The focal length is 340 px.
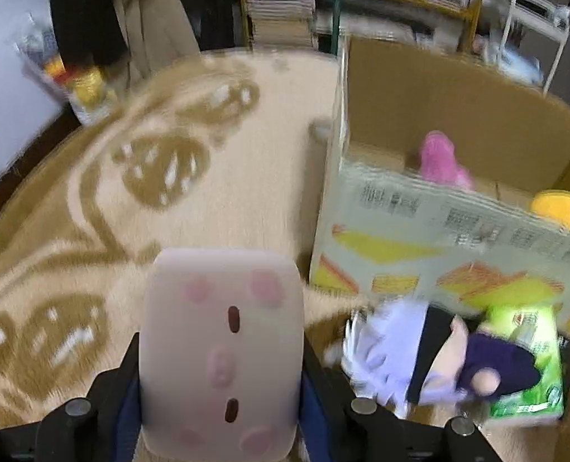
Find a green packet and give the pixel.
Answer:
(547, 395)

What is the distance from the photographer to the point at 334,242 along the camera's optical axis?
0.570ft

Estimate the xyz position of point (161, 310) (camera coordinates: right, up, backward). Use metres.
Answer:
(-0.034, -0.022, -0.090)

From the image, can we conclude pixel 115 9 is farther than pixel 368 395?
Yes

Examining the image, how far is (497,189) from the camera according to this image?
0.285m

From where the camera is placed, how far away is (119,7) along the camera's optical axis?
0.716 metres

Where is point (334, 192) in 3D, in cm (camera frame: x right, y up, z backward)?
(2.1, 1.6, -14.6)

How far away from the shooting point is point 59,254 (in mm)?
235

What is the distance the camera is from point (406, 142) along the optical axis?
0.915 feet

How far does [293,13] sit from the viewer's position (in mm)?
849

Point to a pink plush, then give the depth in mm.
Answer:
(440,160), 237 mm

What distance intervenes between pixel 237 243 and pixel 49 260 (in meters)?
0.156

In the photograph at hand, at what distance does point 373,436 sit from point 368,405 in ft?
0.038

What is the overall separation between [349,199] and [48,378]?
0.219 m

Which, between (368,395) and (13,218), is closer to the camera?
(368,395)

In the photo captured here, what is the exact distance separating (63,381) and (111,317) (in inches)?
2.25

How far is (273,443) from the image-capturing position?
8.7cm

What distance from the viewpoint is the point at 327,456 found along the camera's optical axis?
0.065 meters

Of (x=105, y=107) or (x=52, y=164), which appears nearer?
(x=52, y=164)

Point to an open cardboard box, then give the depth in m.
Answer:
(477, 246), 0.151 m
